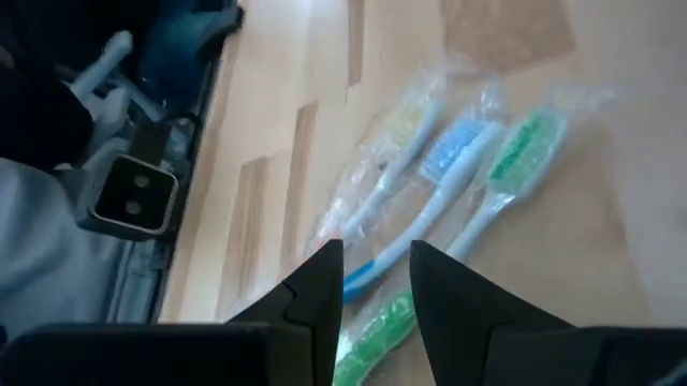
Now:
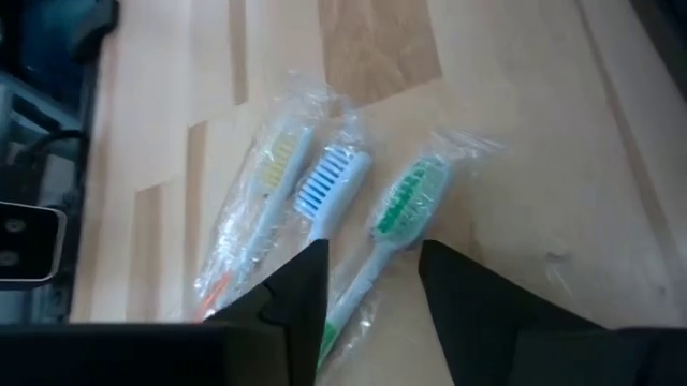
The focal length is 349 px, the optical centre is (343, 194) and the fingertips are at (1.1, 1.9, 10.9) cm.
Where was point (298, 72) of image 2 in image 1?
[419, 55]
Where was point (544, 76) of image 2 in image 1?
out of view
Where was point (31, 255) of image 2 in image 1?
[149, 210]
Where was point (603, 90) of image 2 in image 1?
out of view
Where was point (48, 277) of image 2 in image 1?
[159, 230]
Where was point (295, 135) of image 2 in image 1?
[422, 108]
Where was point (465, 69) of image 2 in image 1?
[601, 41]
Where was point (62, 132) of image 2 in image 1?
[186, 113]
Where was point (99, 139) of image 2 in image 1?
[211, 126]
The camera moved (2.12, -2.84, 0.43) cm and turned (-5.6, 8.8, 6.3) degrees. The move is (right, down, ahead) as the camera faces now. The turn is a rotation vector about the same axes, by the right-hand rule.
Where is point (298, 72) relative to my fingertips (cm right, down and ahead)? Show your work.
Same point in image 1: (419, 55)
Lens distortion: small
Without the rotation = (419, 55) rotated by (5.6, -8.8, -6.3) degrees = (349, 12)
Disparity in y = 12 - 72 = -60 px
Pixels from centre = 12 - 194 = -182 px
Depth = (focal length × move down - pixels from centre × move ahead) / disparity = (349 × (-2.84) - (-182) × 0.43) / (-60) = (-991.16 - (-78.26)) / (-60) = -912.9 / (-60) = 15.2 cm
Right of the camera = (x - centre x) × depth / focal length = (298 - 343) × 15.2 / 349 = -2.0 cm
Down from the camera = (y - centre y) × depth / focal length = (72 - 194) × 15.2 / 349 = -5.3 cm
From the fingertips = (right, down, depth) - fingertips = (-2.0, -5.3, 15.2) - (1.1, 1.9, 10.9) = (-3.1, -7.2, 4.3) cm
Is that point where the fingertips would close? no
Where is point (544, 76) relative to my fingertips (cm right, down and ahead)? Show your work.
Same point in image 1: out of view, so can't triangulate
Depth by eye ≈ 10.4 cm
Right of the camera = (x - centre x) × depth / focal length = (544 - 343) × 10.4 / 349 = 6.0 cm
Down from the camera = (y - centre y) × depth / focal length = (76 - 194) × 10.4 / 349 = -3.5 cm
From the fingertips = (right, down, depth) - fingertips = (6.0, -3.5, 10.4) - (1.1, 1.9, 10.9) = (4.9, -5.4, -0.5) cm
Is that point where the fingertips would close? no
